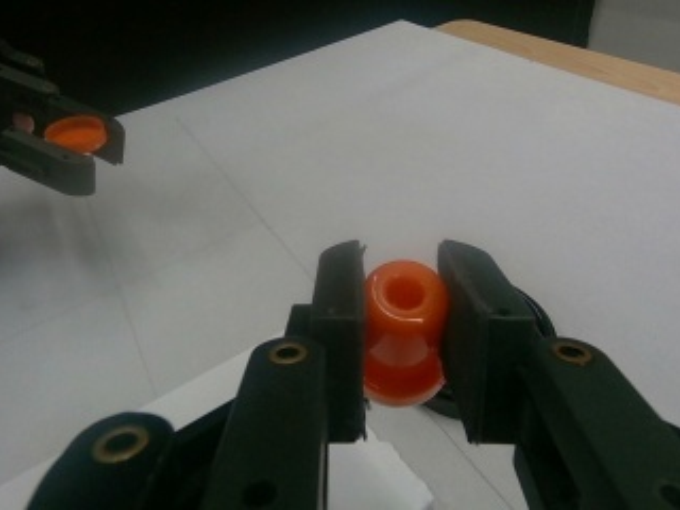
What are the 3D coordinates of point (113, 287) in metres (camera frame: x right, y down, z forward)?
(-0.130, 0.019, 0.271)

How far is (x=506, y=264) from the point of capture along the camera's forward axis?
237 millimetres

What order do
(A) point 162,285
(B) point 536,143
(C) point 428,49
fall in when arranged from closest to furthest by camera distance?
(A) point 162,285, (B) point 536,143, (C) point 428,49

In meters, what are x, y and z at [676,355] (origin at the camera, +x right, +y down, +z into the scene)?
(0.140, 0.042, 0.184)

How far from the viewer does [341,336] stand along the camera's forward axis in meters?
0.075

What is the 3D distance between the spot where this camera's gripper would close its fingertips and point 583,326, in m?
0.134

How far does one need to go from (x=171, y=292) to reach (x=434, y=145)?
204mm

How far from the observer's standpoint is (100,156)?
0.828 feet

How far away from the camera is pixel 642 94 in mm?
376

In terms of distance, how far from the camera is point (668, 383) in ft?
0.579

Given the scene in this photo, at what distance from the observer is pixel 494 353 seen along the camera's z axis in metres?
0.073

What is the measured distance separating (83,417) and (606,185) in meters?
0.304

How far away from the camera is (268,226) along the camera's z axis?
29.1cm

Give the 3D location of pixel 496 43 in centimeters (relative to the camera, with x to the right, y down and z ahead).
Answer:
(17.3, -23.4, 50.1)

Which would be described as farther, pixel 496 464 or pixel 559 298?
pixel 559 298

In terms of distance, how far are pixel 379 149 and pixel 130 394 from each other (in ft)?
0.740

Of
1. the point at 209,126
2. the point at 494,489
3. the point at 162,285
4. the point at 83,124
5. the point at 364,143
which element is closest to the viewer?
the point at 494,489

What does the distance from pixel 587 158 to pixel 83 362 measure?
1.039ft

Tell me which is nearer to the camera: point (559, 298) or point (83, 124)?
point (559, 298)

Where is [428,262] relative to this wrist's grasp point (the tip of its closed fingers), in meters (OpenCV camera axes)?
(0.034, -0.002, 0.135)

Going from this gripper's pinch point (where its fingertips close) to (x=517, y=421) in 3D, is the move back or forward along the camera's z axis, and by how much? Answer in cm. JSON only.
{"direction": "back", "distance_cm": 3.7}

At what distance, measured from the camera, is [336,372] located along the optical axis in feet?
0.247

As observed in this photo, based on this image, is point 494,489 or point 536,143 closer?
point 494,489

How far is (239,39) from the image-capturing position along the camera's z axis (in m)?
0.525

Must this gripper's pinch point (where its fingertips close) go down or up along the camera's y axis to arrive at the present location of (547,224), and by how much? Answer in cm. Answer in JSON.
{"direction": "up", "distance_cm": 2.4}

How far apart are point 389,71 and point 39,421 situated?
38.5 cm

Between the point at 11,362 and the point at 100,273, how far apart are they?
0.065 meters
